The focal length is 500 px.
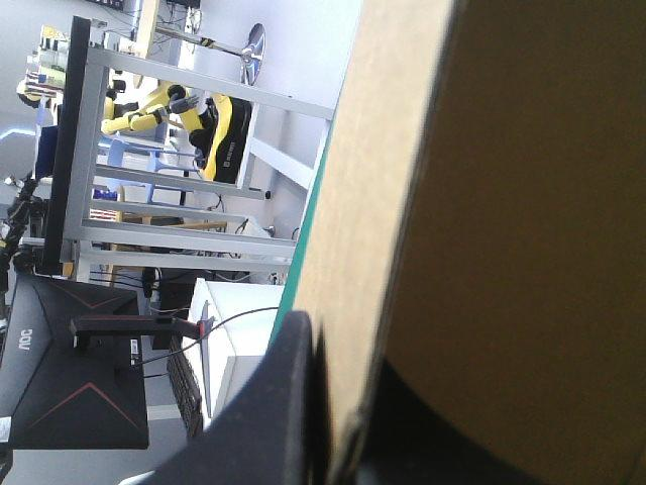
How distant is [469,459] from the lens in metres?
0.062

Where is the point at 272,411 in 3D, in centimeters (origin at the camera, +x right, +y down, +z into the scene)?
(-0.7, 2.9, 7.6)

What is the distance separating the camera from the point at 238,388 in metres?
1.669

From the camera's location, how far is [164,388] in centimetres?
229.1

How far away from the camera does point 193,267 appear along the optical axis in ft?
8.062

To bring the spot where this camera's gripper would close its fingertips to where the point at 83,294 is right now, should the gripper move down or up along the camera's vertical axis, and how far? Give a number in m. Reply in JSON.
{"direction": "down", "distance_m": 0.237}

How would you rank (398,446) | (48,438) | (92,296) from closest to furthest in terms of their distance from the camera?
1. (398,446)
2. (48,438)
3. (92,296)

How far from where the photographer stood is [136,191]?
352.1 cm

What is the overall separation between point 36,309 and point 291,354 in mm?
1772

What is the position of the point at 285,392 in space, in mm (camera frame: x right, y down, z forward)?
(-5, 28, 81)

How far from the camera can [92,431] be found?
4.175ft

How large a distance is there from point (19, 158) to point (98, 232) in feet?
8.057

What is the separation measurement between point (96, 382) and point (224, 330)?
1.515 feet

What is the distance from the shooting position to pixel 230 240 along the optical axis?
2.267 meters

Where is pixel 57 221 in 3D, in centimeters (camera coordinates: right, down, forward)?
(-86.0, 1.4, 165.3)

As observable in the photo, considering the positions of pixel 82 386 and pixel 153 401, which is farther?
pixel 153 401

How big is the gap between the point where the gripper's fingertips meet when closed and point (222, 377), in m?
1.631

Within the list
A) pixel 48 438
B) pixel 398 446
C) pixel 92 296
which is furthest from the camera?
pixel 92 296

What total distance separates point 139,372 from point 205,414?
35.8cm

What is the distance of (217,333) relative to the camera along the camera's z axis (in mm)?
1769

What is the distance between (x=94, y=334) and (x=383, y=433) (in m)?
1.604

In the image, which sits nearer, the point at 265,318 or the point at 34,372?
the point at 34,372

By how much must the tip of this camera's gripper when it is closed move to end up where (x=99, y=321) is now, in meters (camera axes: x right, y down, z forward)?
(-0.659, 0.281, 1.386)

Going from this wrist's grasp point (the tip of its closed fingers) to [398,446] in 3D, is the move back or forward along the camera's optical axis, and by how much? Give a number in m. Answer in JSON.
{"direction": "back", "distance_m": 0.054}

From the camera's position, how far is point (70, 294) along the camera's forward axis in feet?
5.685

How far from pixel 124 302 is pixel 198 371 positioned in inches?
14.77
